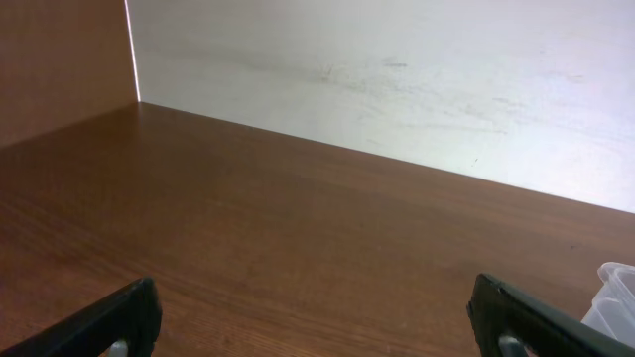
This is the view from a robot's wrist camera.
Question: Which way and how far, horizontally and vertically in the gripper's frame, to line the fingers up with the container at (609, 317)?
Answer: right: 21.8cm, then down: 12.6cm

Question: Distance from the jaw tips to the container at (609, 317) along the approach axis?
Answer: 9.9cm

